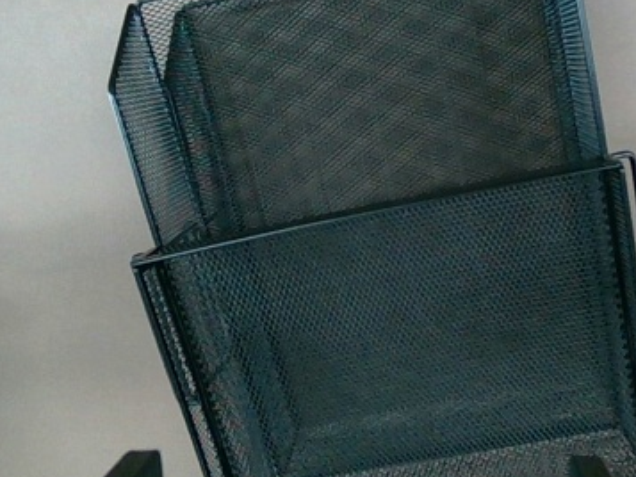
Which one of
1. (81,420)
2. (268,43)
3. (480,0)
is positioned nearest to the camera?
(480,0)

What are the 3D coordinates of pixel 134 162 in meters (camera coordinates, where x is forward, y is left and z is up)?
(0.373, 0.094, 0.039)

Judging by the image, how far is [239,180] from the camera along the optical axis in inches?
19.72

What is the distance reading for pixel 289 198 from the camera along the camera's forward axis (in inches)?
19.64

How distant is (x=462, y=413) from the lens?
1.649 feet

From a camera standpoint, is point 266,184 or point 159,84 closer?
point 159,84

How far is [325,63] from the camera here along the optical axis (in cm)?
46.9

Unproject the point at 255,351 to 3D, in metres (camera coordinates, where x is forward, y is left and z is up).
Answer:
(0.493, 0.042, -0.078)

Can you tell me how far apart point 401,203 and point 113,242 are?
0.876ft

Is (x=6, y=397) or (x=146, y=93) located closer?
(x=146, y=93)

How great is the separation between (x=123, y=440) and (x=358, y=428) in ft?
0.620

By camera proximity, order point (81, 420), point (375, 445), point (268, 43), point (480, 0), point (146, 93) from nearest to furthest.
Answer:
point (146, 93), point (480, 0), point (268, 43), point (375, 445), point (81, 420)

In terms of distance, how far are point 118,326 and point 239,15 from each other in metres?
0.248

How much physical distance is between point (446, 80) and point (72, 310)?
1.071 ft

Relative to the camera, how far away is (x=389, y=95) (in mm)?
467

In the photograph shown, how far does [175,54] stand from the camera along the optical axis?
1.485 ft

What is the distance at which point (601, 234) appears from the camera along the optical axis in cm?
36.1

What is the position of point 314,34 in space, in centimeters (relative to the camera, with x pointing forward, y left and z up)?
(46.5, 0.2, 13.7)

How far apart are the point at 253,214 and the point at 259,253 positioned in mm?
28

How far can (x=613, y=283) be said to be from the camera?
0.356 m

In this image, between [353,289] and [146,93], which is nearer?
[146,93]

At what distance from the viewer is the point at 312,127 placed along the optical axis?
1.583 feet

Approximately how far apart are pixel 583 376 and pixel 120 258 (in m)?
0.349
